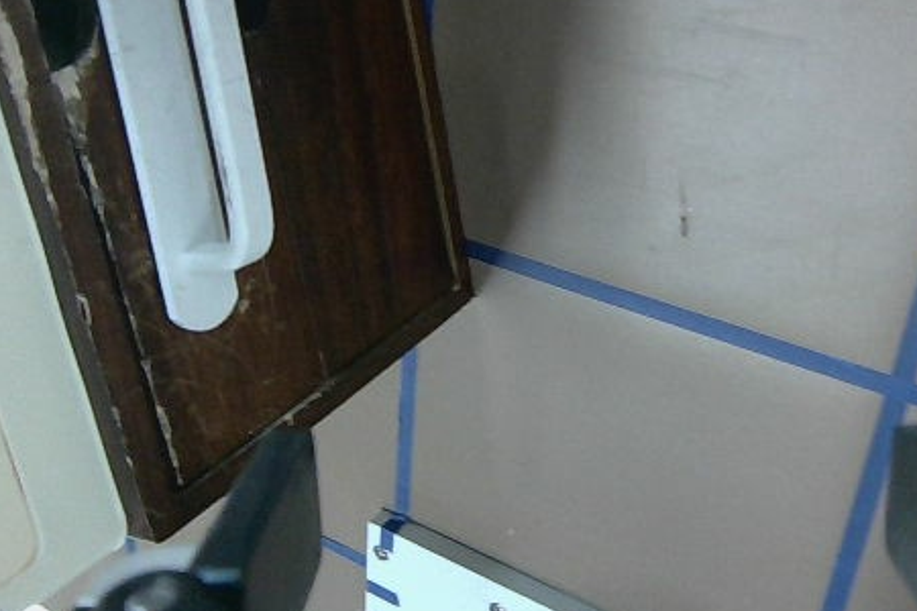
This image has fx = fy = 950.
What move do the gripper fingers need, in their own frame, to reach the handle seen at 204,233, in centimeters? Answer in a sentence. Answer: It's 12.2 cm left, 0.1 cm up and 15.2 cm forward.
